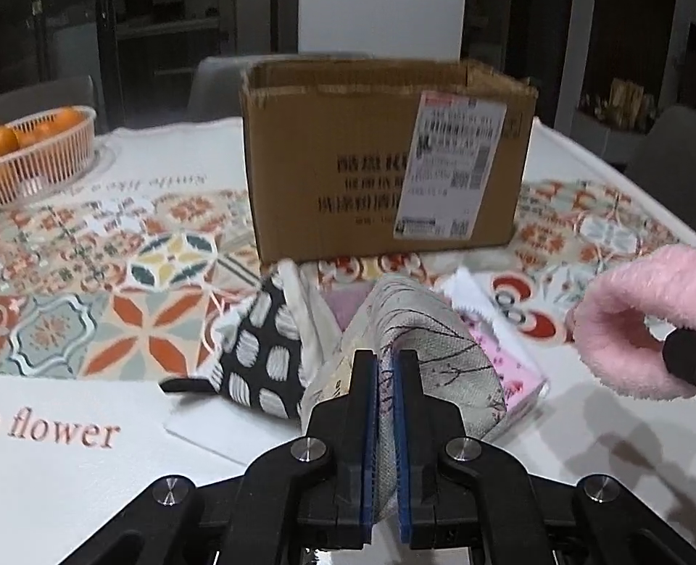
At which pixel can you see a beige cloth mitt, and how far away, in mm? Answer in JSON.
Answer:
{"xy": [432, 329], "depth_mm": 126}

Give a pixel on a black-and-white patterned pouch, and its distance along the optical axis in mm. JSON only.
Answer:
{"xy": [259, 358], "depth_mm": 235}

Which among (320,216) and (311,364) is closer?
(311,364)

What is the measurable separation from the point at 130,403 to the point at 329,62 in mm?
355

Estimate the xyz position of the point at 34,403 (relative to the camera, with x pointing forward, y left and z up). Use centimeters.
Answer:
(24.5, 21.8, -8.7)

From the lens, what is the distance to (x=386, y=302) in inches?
5.30

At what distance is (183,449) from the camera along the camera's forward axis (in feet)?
0.765

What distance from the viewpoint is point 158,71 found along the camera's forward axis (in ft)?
9.719

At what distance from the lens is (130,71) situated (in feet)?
9.593

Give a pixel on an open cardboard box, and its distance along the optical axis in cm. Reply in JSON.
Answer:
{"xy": [381, 162], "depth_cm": 33.0}

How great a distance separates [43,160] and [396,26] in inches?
49.97

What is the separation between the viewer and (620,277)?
0.158 meters

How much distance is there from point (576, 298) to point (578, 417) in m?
0.128

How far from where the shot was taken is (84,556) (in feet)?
0.163

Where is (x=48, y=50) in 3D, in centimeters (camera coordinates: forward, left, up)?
(131.6, 123.5, 89.3)

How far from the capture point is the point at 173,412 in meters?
0.252

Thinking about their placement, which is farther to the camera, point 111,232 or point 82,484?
point 111,232

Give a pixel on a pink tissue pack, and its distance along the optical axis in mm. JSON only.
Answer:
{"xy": [516, 374], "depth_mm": 244}

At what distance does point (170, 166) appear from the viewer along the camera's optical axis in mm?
567

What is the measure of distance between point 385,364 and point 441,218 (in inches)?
10.74

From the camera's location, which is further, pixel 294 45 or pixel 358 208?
pixel 294 45
